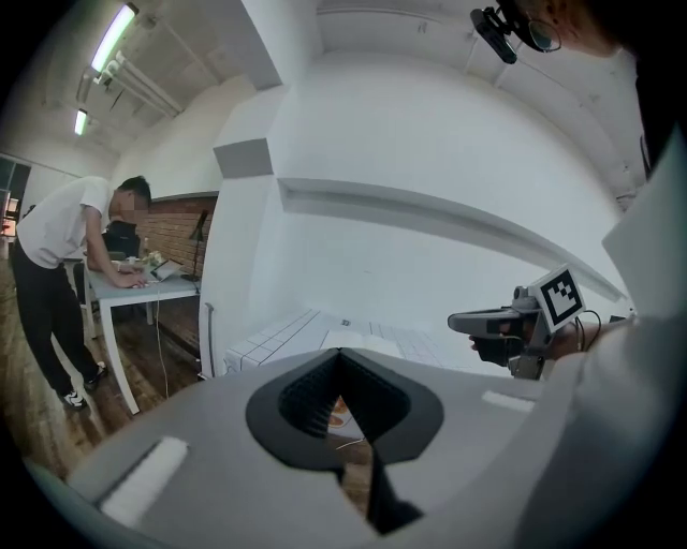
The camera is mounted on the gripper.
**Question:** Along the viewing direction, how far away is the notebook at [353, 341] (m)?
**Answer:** Around 0.608 m.

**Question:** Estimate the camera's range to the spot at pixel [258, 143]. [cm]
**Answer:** 64.6 cm or so.

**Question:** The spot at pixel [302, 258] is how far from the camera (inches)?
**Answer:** 37.4 in from the camera.

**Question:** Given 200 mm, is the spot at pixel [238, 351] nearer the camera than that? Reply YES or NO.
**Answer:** NO

